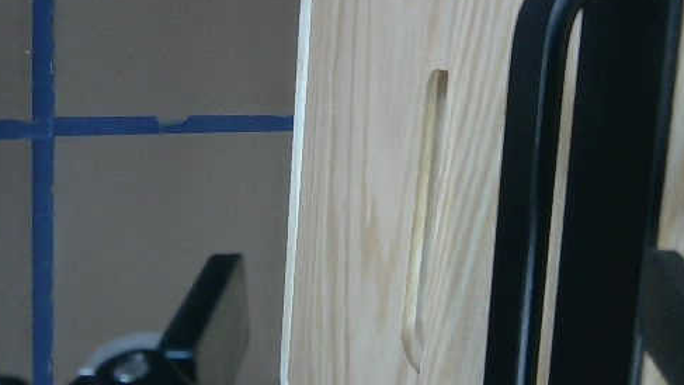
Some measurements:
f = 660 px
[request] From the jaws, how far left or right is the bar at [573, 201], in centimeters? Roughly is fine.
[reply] right 4 centimeters
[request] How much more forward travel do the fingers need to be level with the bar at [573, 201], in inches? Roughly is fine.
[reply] 1 inch
